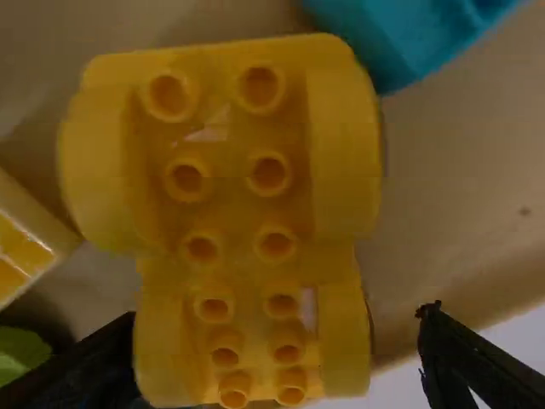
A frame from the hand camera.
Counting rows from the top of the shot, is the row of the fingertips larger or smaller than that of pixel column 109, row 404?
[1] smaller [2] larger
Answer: 1
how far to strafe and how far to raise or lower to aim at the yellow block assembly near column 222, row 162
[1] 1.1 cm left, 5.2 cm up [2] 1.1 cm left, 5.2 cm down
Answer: 1
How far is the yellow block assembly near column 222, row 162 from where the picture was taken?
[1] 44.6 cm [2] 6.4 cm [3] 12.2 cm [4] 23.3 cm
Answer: 2
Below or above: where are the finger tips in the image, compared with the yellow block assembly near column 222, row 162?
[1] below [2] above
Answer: 1
